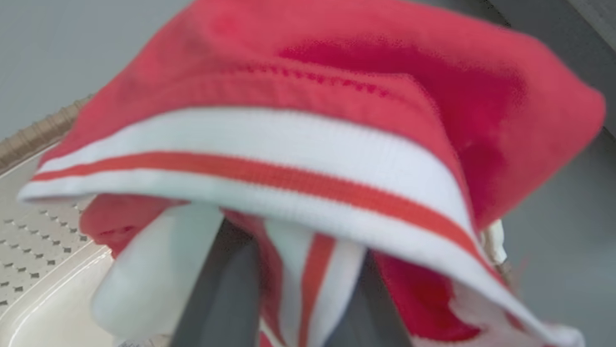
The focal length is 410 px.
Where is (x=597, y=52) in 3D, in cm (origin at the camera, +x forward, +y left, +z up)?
(31.9, -23.3, 9.6)

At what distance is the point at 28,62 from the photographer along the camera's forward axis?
32.8 cm

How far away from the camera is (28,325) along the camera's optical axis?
0.28 meters

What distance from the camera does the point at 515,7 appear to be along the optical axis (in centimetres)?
36.0

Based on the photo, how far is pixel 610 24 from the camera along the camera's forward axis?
293 mm

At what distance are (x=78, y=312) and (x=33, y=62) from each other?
210 millimetres

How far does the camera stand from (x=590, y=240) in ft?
1.29

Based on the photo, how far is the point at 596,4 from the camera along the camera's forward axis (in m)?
0.29

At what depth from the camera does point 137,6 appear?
360 mm

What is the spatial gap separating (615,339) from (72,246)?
0.46m

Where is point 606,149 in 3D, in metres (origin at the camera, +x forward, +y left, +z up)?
(0.420, -0.308, 0.024)

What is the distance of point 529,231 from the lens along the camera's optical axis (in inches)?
15.05

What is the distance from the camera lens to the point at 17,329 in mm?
275

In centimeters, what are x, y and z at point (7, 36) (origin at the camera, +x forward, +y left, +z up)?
(32.9, 26.0, 11.8)
